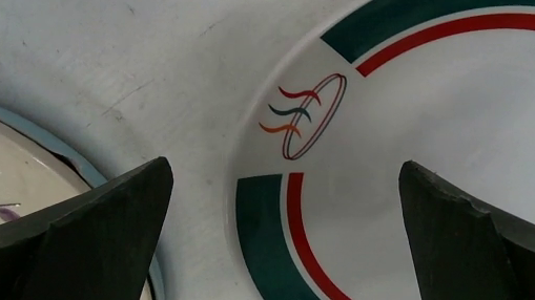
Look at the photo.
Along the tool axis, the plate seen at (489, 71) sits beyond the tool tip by 3.5 cm.
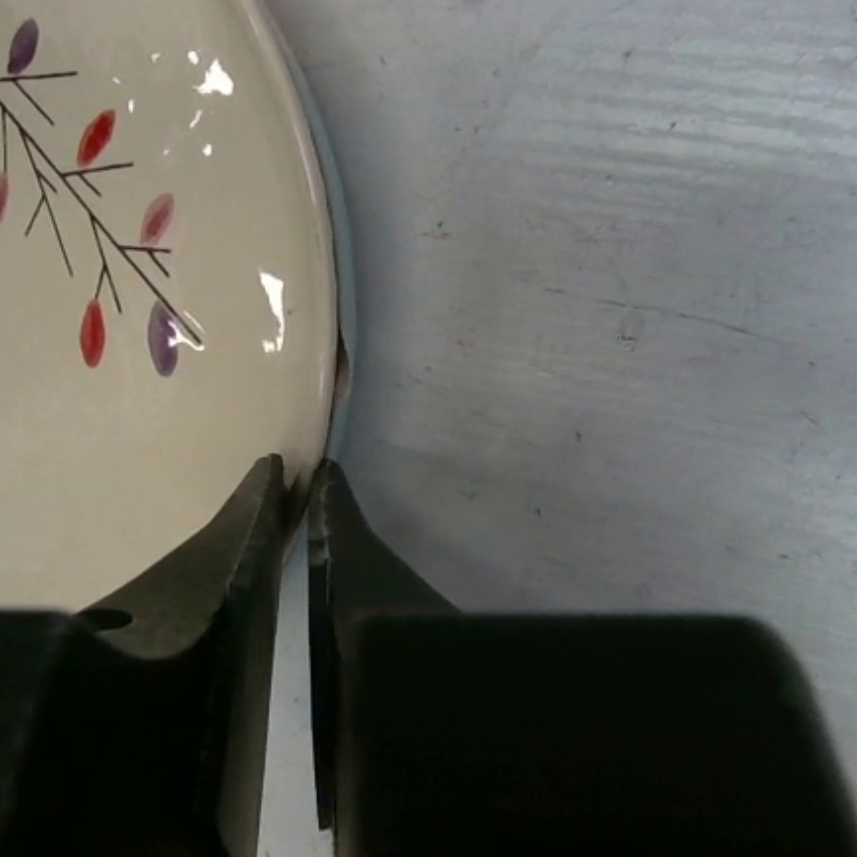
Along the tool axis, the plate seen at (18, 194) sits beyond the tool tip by 6.7 cm.
